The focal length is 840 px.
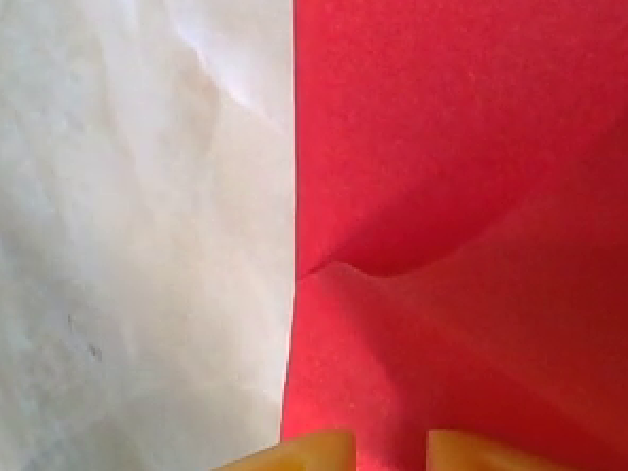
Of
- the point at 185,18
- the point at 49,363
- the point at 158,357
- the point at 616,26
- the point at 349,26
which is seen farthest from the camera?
the point at 49,363

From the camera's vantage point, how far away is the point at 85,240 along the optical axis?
15.4 cm

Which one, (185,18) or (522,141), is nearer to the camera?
(522,141)

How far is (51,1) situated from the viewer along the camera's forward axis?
0.456 ft

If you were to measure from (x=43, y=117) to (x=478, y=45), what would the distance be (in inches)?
4.06

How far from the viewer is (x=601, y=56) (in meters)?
0.064

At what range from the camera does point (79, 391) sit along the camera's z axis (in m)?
0.178

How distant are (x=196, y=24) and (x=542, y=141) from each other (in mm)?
55

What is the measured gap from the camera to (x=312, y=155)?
0.096 m

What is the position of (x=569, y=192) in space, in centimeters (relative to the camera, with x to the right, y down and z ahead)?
(2.2, -0.4, 7.0)

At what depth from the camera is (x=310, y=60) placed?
0.091 m

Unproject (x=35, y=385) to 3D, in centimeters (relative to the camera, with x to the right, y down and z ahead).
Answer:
(-6.3, 3.3, 19.9)

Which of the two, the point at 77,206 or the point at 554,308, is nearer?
the point at 554,308

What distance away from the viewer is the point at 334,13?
0.086 m

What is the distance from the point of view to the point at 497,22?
0.070 metres

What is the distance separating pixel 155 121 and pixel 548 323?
0.070 meters

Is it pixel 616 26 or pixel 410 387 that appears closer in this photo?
pixel 616 26

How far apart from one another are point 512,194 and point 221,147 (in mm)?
49

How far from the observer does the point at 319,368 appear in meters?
0.106

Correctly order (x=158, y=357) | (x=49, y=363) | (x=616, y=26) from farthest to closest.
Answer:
(x=49, y=363)
(x=158, y=357)
(x=616, y=26)

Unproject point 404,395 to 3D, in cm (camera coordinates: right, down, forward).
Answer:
(1.0, 1.8, 9.5)

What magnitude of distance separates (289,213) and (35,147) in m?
0.075

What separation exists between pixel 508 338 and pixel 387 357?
18 mm
